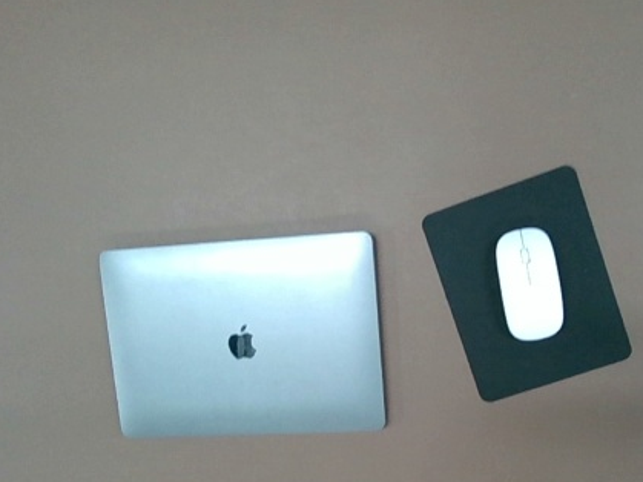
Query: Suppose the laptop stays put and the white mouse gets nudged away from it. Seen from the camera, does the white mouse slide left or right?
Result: Right.
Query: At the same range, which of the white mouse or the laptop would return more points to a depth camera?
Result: The laptop.
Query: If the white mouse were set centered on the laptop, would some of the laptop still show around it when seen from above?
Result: Yes.
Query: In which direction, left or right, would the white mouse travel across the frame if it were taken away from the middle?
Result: Right.
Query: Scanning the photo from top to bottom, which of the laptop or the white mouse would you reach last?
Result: The laptop.
